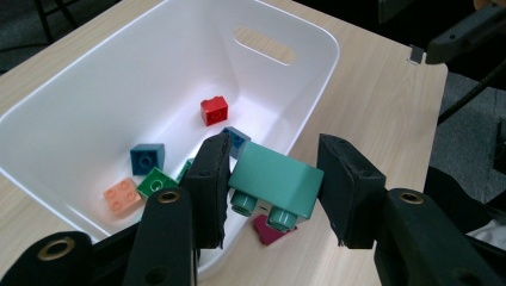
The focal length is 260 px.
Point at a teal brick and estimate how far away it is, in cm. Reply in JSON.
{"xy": [275, 179], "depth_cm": 8.8}
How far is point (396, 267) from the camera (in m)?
0.062
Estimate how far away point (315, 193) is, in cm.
8.7
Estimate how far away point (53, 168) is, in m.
0.217
